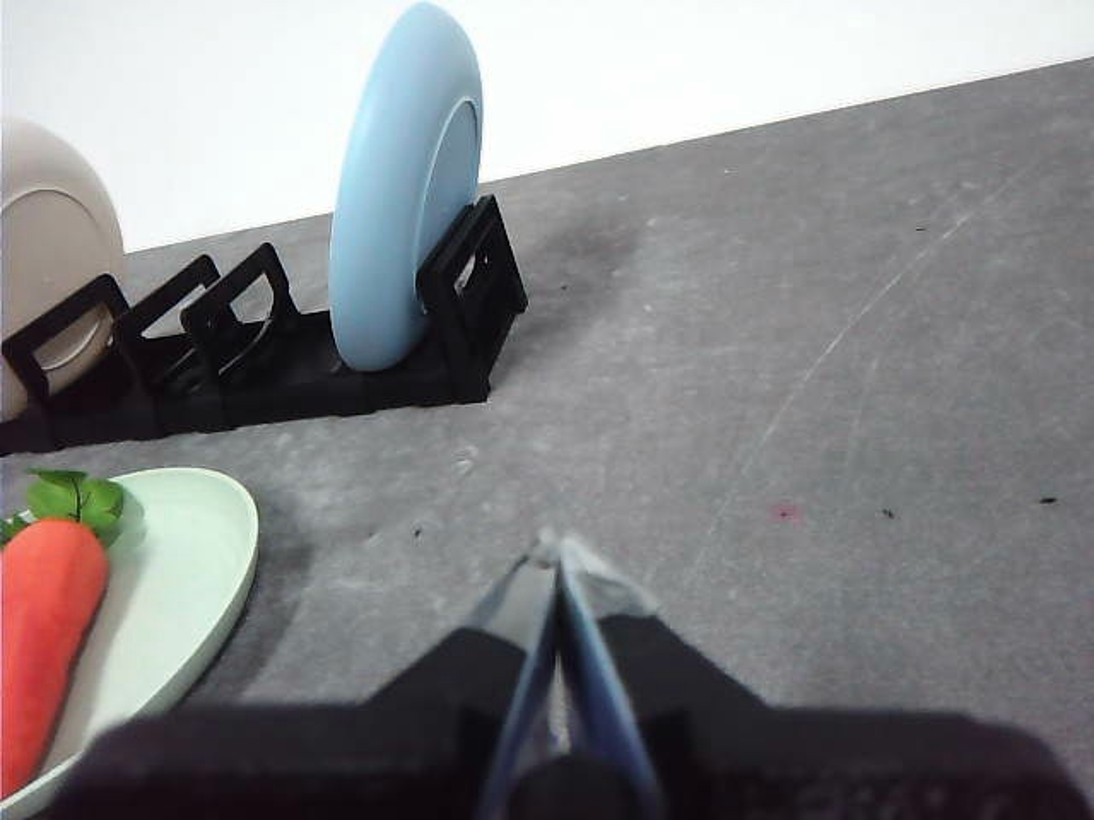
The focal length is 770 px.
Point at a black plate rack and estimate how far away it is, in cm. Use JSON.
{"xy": [226, 374], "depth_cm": 48.3}
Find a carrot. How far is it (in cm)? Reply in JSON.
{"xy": [55, 568], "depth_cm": 33.3}
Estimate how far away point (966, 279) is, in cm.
40.3
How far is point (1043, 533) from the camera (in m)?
0.261
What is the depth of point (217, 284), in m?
0.460
